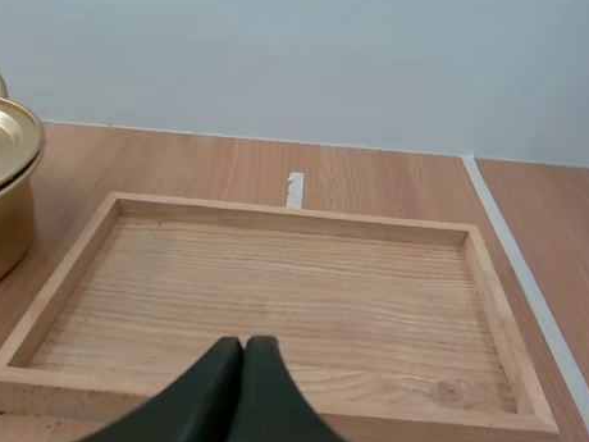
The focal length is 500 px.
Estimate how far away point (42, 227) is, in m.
0.35
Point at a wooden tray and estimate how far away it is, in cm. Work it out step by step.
Position in the image: (389, 315)
Edge pixels: (34, 300), (524, 346)
Size in the image = sqrt((524 - 34)**2 + (346 - 300)**2) = 492 px
True size ~ 26.2 cm
Distance from the camera = focal length * true size / size in the image = 500 * 26.2 / 492 = 26.6 cm
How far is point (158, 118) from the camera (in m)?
0.48
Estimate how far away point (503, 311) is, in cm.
28.2
